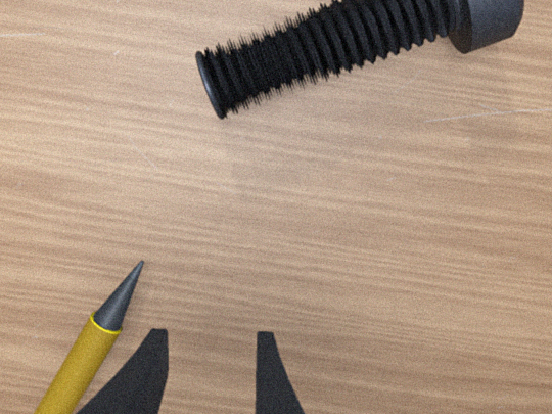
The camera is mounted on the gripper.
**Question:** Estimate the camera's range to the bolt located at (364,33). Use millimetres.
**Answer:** 165 mm.

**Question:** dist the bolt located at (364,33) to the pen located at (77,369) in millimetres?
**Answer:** 129 mm.

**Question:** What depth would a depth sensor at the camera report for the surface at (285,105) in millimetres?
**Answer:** 193 mm.

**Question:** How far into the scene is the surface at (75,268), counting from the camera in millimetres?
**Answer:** 204 mm.

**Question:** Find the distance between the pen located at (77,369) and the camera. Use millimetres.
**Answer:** 199 mm.

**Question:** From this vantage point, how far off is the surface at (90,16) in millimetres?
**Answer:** 187 mm.

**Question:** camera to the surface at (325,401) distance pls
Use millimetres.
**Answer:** 214 mm.

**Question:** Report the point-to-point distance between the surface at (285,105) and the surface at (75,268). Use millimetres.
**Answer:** 83 mm.

